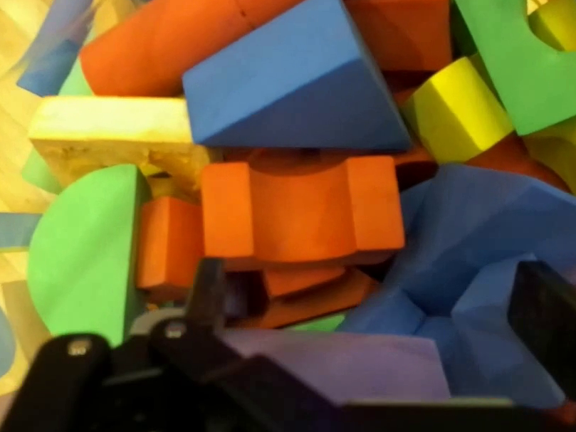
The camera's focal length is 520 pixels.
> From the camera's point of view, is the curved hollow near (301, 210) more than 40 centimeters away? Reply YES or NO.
NO
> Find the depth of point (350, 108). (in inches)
7.8 inches
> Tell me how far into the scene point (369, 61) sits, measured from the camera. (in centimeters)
18.9 centimeters
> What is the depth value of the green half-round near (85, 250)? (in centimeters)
20.8 centimeters
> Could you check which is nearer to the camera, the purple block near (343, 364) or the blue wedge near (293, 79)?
the purple block
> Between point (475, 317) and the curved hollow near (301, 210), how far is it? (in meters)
0.076 meters
